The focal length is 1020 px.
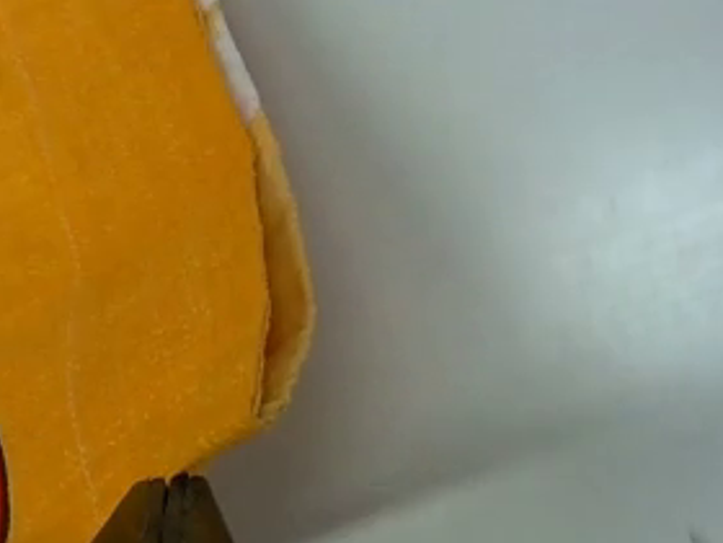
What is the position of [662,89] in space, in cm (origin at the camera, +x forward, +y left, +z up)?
(23.6, -6.4, 3.9)

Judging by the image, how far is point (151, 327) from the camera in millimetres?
232

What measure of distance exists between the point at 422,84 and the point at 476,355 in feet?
0.210

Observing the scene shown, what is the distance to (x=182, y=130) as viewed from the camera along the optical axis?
9.22 inches

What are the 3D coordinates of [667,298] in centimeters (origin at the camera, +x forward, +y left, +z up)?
(23.2, -6.5, -0.6)

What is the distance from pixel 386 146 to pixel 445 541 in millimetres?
92

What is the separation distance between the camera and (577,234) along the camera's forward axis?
9.30 inches

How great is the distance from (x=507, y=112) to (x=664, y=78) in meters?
0.033

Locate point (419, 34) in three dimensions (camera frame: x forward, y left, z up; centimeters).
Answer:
(24.7, -1.3, 5.4)

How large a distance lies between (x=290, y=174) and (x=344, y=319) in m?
0.037

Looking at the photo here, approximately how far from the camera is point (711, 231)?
232mm

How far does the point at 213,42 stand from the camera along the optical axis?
0.238 meters

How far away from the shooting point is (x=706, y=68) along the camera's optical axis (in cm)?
23.5

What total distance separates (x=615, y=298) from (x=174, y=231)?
99 mm

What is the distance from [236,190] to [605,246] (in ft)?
0.270

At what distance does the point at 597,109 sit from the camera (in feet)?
0.782

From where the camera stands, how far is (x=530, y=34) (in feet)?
0.796

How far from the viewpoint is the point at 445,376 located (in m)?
0.238
